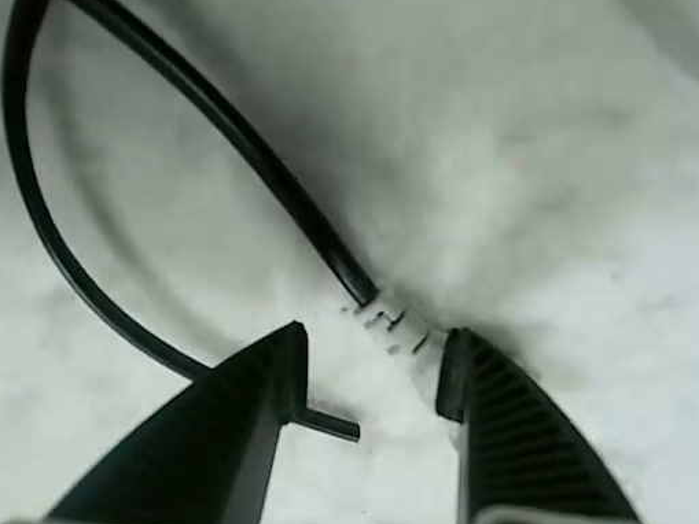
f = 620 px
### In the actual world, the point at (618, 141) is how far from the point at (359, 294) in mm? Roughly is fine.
Looks like 51 millimetres.

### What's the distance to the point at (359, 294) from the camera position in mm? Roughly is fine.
About 117 millimetres.

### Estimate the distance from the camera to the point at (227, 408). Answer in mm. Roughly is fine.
Roughly 103 millimetres.

